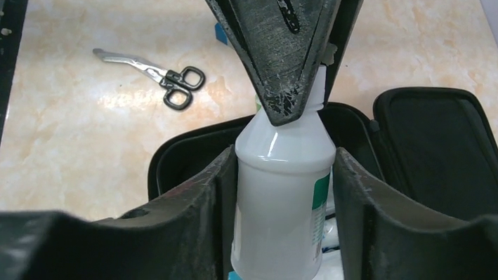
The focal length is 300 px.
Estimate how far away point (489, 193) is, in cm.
36.7
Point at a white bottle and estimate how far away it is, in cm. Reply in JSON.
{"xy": [285, 153], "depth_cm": 11.9}
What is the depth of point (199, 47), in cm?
41.9
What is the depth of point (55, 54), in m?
0.383
